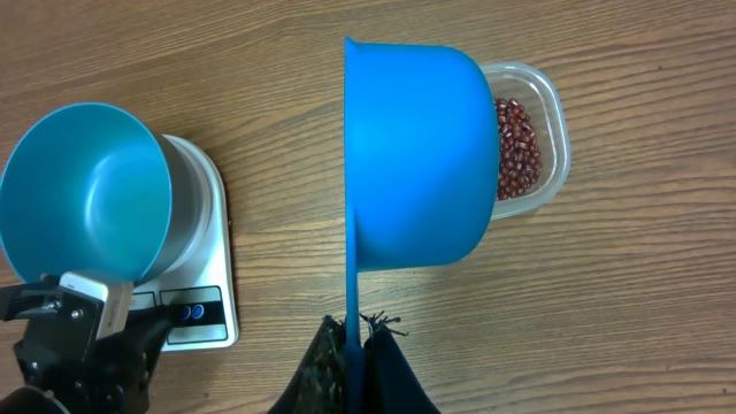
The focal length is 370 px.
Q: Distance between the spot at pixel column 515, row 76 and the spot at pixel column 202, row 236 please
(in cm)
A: 31.3cm
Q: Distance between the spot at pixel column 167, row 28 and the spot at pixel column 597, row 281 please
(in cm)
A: 51.7cm
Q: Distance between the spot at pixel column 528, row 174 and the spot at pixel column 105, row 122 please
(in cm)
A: 36.7cm
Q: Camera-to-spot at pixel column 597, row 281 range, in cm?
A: 32.7cm
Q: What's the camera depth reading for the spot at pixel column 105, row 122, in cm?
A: 32.9cm
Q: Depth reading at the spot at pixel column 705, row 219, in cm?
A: 31.7cm
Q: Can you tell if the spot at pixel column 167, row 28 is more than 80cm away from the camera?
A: No
